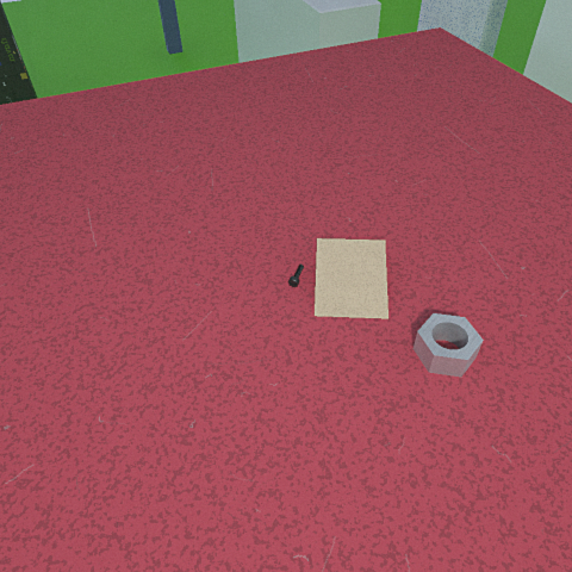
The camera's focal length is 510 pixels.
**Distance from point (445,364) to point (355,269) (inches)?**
3.6 inches

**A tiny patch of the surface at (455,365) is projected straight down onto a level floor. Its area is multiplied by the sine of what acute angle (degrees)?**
1 degree

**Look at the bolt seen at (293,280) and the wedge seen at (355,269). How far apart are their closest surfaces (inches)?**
0.3 inches

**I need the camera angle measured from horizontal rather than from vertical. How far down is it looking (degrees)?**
45 degrees

